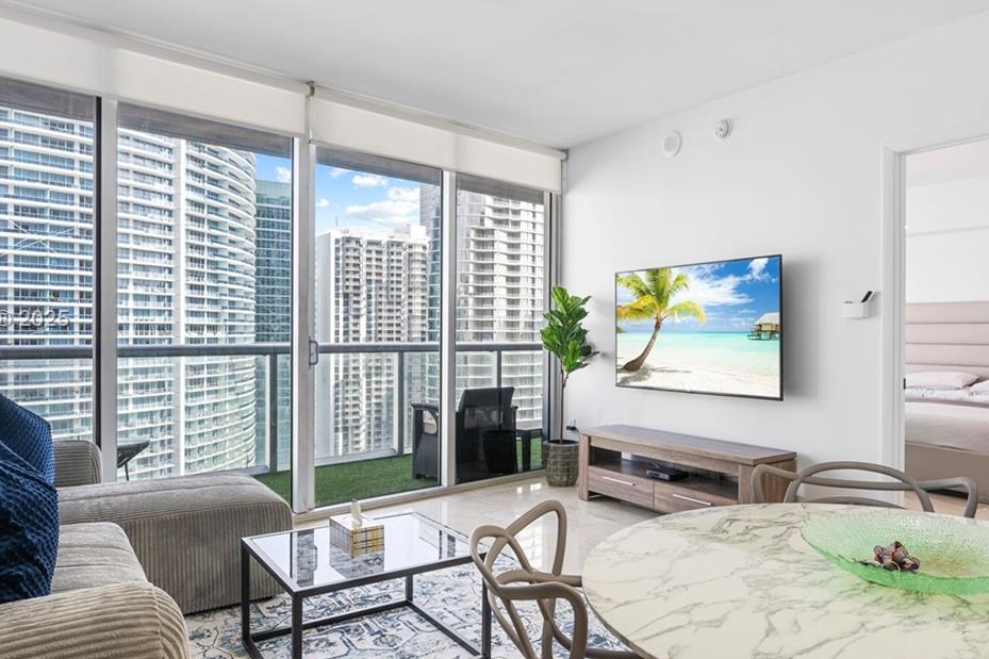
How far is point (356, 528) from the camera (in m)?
2.316
